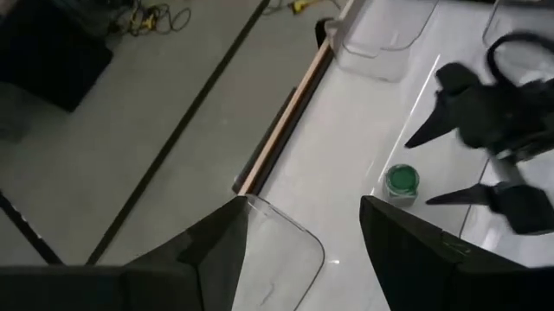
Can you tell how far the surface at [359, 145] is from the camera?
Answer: 54 cm
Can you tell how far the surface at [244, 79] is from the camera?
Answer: 180 cm
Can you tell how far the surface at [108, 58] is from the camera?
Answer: 222 cm
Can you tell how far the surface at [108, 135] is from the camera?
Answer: 195 cm
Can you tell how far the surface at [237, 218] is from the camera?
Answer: 9 cm
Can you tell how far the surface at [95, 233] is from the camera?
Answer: 167 cm
